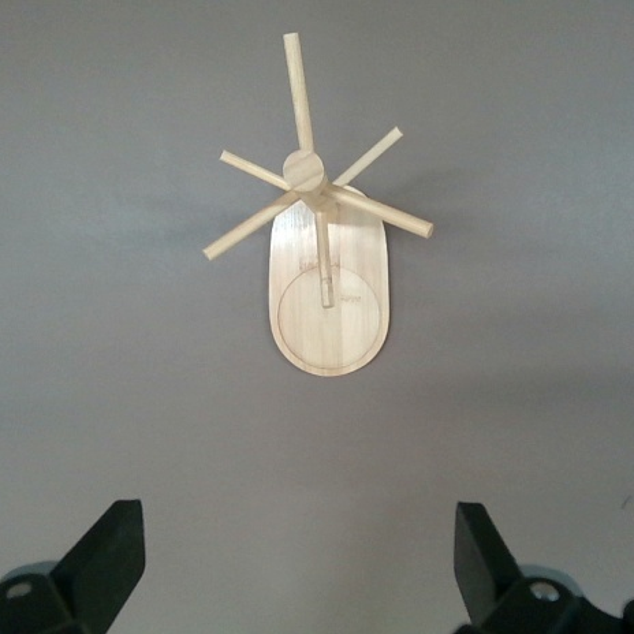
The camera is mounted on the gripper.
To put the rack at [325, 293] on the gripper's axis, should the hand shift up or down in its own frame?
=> Up.
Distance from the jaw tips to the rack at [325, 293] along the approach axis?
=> 0.274 metres forward.
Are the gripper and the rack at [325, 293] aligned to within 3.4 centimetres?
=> No
